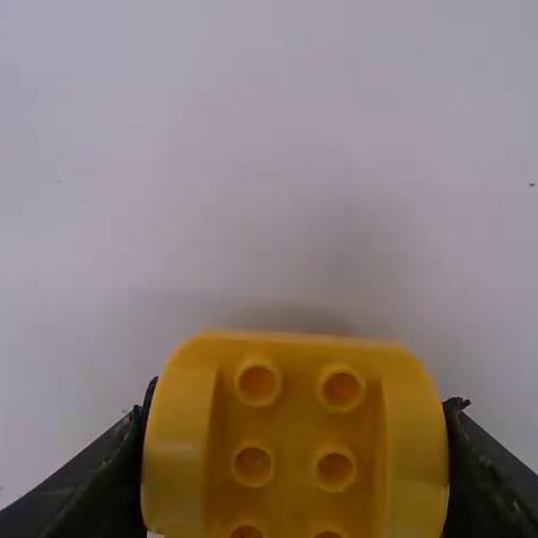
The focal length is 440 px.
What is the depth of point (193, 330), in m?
0.12
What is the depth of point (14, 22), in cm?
12.2
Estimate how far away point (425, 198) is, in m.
0.11
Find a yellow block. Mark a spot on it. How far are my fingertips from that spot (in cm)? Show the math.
Where the fingertips would meet: pixel (284, 432), depth ≈ 9.5 cm
Yellow block: pixel (284, 436), depth ≈ 8.0 cm
Ahead = object depth - fingertip depth = 8.0 - 9.5 = -1.5 cm
Right of the fingertips ≈ 0.0 cm
Down from the fingertips ≈ -0.4 cm
Total distance = sqrt(ahead^2 + right^2 + down^2) = sqrt((-1.5)^2 + 0.0^2 + (-0.4)^2) = 1.6 cm
